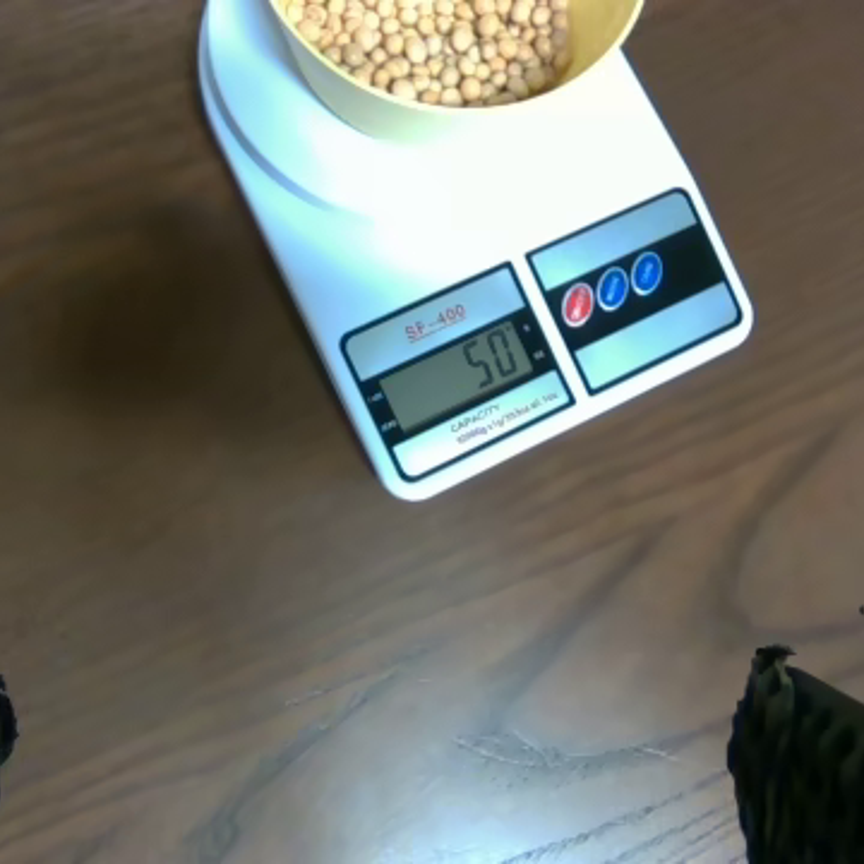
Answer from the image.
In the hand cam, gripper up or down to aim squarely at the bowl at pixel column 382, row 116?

Up

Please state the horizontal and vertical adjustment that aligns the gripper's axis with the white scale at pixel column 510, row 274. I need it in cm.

Right 4.5 centimetres, up 0.2 centimetres

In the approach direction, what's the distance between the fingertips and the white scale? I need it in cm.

About 19.9 centimetres

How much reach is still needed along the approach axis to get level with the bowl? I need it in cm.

About 17.3 centimetres

